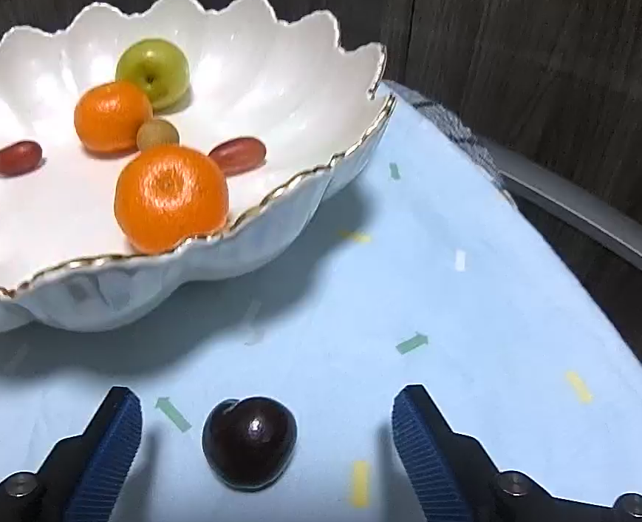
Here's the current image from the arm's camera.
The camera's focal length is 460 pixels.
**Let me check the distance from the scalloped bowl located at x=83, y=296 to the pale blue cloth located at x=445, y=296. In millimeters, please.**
137

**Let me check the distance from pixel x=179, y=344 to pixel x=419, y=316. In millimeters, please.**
93

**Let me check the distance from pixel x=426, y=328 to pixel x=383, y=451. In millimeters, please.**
53

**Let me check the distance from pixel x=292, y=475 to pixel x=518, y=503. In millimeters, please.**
78

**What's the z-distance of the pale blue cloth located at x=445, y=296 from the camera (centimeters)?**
18.3

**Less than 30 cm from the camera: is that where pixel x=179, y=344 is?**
Yes

